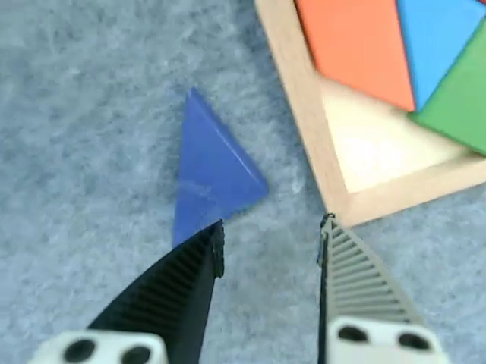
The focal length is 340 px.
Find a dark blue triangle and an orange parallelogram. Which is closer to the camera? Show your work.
Dark blue triangle: at (220, 182), depth ≈ 12.5 cm
Orange parallelogram: at (355, 41), depth ≈ 10.2 cm
Depths: 10.2 < 12.5
Closer: orange parallelogram
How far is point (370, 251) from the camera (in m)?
0.10
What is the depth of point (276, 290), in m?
0.17
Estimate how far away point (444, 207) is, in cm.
14.5
